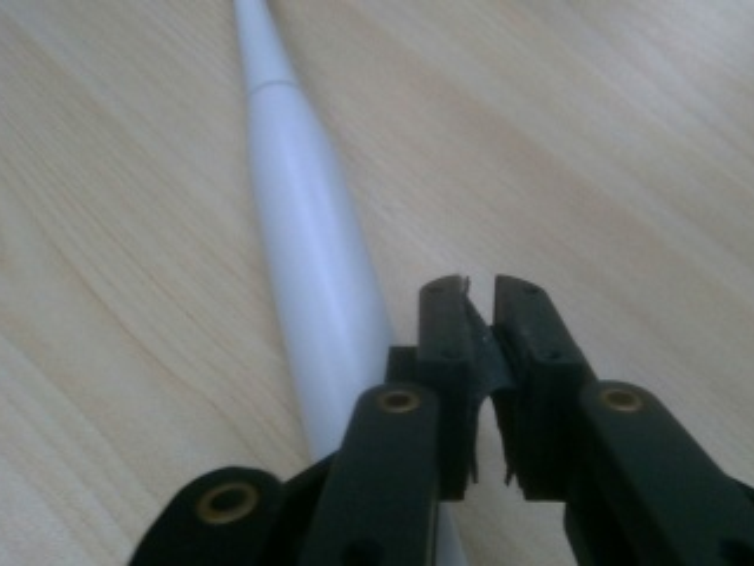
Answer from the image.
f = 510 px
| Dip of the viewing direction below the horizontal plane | 71° |
